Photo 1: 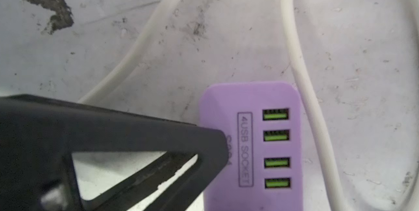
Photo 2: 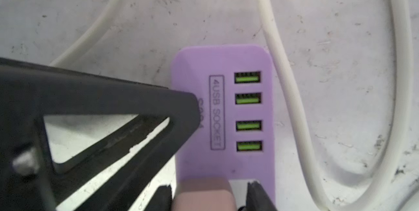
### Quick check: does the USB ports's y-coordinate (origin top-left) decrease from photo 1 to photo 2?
Yes

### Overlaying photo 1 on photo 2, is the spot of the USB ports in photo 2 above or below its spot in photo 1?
Above

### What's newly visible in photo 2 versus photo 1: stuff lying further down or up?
Down

